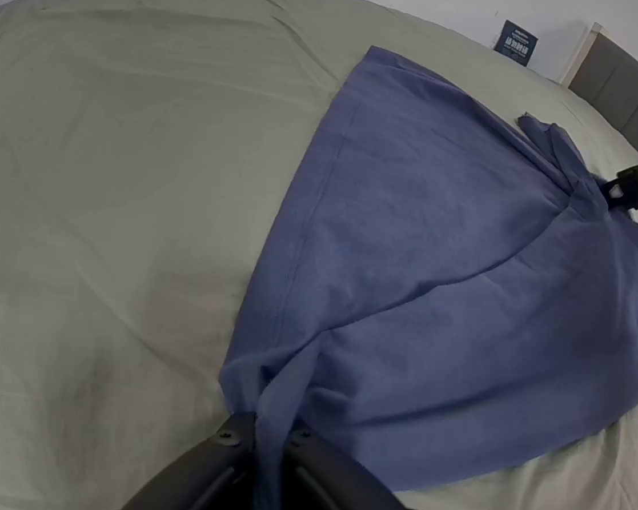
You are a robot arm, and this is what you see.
Compare the depth of the surface at (490, 108) and the surface at (192, 121); which is closer to the camera?
=> The nearer to the camera, of the surface at (490, 108) and the surface at (192, 121), is the surface at (192, 121).
If I'm looking through this camera, how far away is the surface at (250, 96)? In mm, please.
=> The z-distance from the camera to the surface at (250, 96) is 216mm.
The surface at (303, 69) or the surface at (134, 4), which one's closer?
=> In the comparison between the surface at (134, 4) and the surface at (303, 69), the closer to the camera is the surface at (303, 69).
Depth check: which is nearer the camera, the surface at (72, 93) or the surface at (32, 149)?
=> When the surface at (72, 93) and the surface at (32, 149) are compared by distance to the camera, the closer is the surface at (32, 149).
Between the surface at (490, 108) and the surface at (192, 121), what's the distance? In mm, please.
=> The straight-line distance between the surface at (490, 108) and the surface at (192, 121) is 358mm.
Give the 3D distance separating the surface at (303, 69) and the surface at (134, 4). In mm, please.
=> The straight-line distance between the surface at (303, 69) and the surface at (134, 4) is 337mm.
